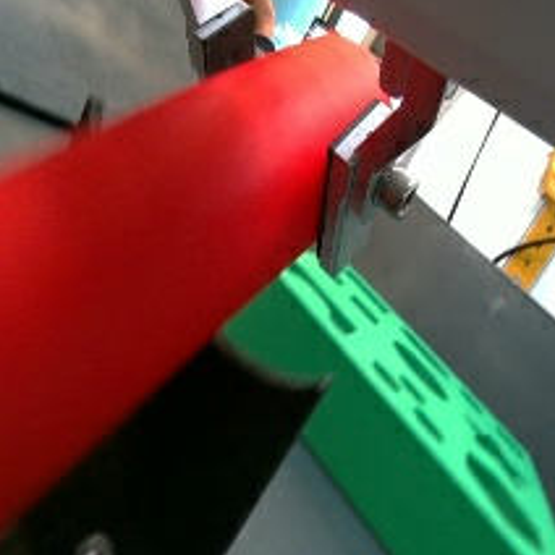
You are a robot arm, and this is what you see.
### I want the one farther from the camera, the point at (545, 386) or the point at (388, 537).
Of the pair the point at (545, 386) and the point at (388, 537), the one farther out is the point at (545, 386).

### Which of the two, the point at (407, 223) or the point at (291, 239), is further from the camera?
Of the pair the point at (407, 223) and the point at (291, 239), the one farther out is the point at (407, 223).

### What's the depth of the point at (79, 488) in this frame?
Seen from the camera, the point at (79, 488) lies at a depth of 0.125 m.

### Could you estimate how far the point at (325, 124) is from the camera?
In camera coordinates, the point at (325, 124) has a depth of 0.114 m.

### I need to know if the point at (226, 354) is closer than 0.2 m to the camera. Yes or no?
Yes

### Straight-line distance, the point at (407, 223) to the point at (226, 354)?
The distance separating the point at (407, 223) and the point at (226, 354) is roughly 0.455 m.

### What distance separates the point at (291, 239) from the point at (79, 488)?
The point at (291, 239) and the point at (79, 488) are 0.088 m apart.

